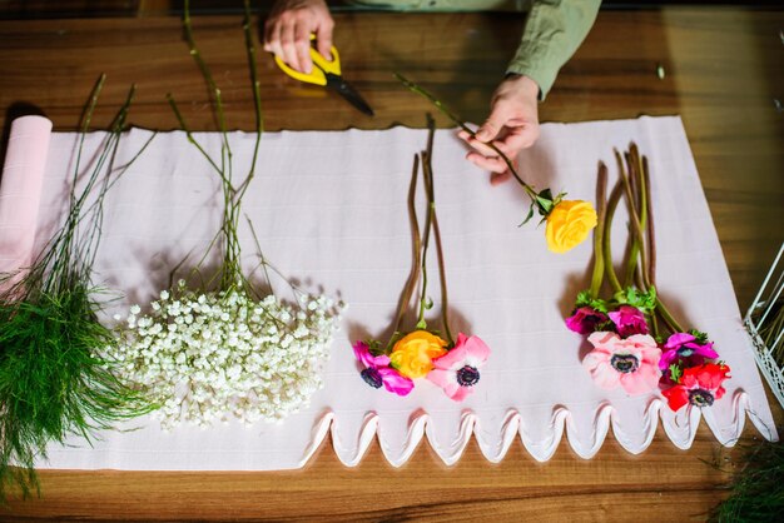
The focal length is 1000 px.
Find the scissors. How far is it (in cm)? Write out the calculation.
Pixel: (327, 78)
Edge pixels: (276, 55), (372, 109)
Apparent size = √((372 − 276)² + (109 − 55)²) = 110 px
True size ≈ 14.8 cm
Depth = focal length × true size ÷ apparent size = 1000 × 14.8 ÷ 110 = 134.5 cm
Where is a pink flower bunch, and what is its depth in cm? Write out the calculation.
Pixel: (639, 307)
Edge pixels: (601, 164), (674, 409)
Apparent size = √((674 − 601)² + (409 − 164)²) = 256 px
True size ≈ 29.9 cm
Depth = focal length × true size ÷ apparent size = 1000 × 29.9 ÷ 256 = 116.8 cm
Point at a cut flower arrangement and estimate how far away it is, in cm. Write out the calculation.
Pixel: (423, 340)
Edge pixels: (408, 393), (431, 120)
Apparent size = √((431 − 408)² + (393 − 120)²) = 274 px
True size ≈ 31.5 cm
Depth = focal length × true size ÷ apparent size = 1000 × 31.5 ÷ 274 = 115.0 cm
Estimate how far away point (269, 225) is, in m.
1.280
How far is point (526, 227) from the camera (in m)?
1.278
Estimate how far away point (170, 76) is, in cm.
137.7
